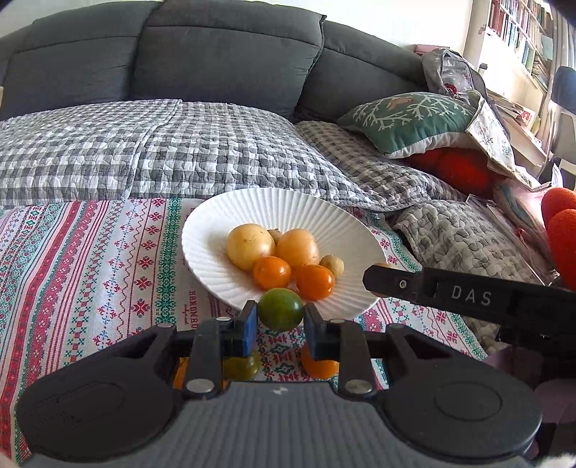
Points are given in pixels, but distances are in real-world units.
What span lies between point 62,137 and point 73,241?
0.245 metres

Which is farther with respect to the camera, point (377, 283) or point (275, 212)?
point (275, 212)

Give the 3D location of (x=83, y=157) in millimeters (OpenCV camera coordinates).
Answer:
(-286, -130, 297)

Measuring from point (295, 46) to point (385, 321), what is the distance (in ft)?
2.724

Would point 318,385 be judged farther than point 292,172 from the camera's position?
No

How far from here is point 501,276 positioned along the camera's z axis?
26.7cm

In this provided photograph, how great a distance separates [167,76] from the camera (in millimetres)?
649

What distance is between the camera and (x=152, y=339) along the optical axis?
0.288 ft

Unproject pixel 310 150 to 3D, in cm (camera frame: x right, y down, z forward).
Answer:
(6.0, -18.8, 50.1)

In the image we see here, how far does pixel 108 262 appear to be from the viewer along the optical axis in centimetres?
23.2

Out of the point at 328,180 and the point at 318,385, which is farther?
the point at 328,180

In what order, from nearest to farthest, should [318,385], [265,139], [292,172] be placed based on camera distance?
[318,385], [292,172], [265,139]

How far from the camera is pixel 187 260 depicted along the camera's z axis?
8.42 inches

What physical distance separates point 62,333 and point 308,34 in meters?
0.959

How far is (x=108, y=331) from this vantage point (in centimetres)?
18.3

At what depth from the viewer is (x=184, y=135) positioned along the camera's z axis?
405 mm

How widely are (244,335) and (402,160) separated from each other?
548 millimetres

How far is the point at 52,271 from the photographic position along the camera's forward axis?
206mm

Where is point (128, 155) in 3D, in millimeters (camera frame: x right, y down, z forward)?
(-213, -128, 318)

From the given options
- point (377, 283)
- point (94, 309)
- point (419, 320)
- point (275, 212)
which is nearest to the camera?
point (377, 283)

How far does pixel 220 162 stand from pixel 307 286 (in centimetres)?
23.5

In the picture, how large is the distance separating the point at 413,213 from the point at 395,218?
0.034 meters

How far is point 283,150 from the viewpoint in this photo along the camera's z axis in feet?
1.430
